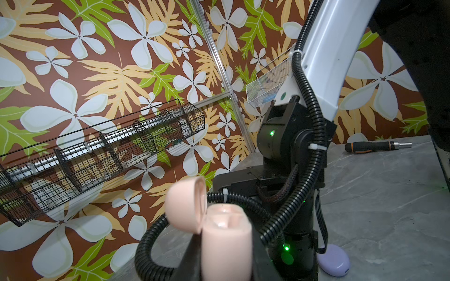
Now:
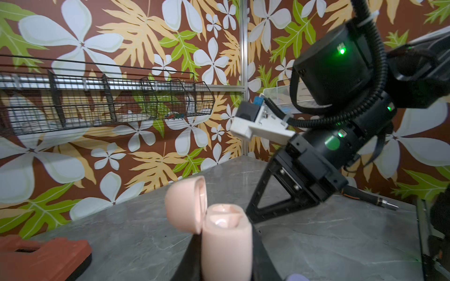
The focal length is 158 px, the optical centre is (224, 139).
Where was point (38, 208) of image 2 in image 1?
[82, 271]
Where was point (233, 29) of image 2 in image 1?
[201, 45]
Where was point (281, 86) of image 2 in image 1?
[261, 76]
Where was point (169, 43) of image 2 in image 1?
[148, 82]
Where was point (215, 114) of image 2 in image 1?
[211, 126]
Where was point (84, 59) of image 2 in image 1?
[80, 127]
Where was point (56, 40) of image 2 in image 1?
[54, 121]
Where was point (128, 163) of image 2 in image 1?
[146, 202]
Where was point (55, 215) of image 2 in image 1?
[98, 273]
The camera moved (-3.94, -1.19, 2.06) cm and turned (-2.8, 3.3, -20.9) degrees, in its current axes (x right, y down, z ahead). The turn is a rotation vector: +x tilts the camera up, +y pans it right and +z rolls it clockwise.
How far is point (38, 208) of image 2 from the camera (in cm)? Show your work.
In image 1: (82, 271)
Lens distortion: small, but non-square pixels can throw off triangulation
Depth ≈ 46.1 cm
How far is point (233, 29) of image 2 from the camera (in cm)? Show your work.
In image 1: (201, 45)
Lens distortion: small, but non-square pixels can throw off triangulation
Depth ≈ 86.7 cm
